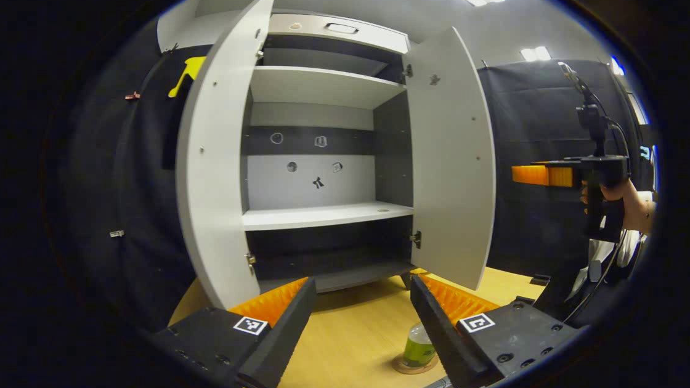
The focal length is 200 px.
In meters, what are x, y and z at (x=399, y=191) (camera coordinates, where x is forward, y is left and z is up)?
(0.656, -0.187, 0.008)

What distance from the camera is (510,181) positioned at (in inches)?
33.04

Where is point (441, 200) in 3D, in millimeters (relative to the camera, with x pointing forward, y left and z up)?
(456, -243, -21)

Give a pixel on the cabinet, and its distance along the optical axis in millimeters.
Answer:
[329,147], 741 millimeters

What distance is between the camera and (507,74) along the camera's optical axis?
672 millimetres

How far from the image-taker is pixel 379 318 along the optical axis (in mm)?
470

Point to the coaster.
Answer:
(409,371)

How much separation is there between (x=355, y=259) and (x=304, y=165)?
42.8cm

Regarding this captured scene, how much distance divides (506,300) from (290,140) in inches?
38.96

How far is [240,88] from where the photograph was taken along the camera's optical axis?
0.984ft

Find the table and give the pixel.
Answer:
(349, 343)

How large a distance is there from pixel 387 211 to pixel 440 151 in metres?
0.243

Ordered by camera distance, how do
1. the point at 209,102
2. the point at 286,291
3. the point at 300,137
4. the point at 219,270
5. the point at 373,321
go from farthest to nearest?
the point at 300,137, the point at 373,321, the point at 219,270, the point at 209,102, the point at 286,291

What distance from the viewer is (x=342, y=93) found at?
61.1 cm

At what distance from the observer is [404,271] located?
55.6cm

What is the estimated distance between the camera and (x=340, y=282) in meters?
0.492

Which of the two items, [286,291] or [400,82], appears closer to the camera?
[286,291]

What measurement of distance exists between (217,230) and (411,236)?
51.5cm

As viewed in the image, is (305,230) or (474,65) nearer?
(474,65)

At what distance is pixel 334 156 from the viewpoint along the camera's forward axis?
2.468ft
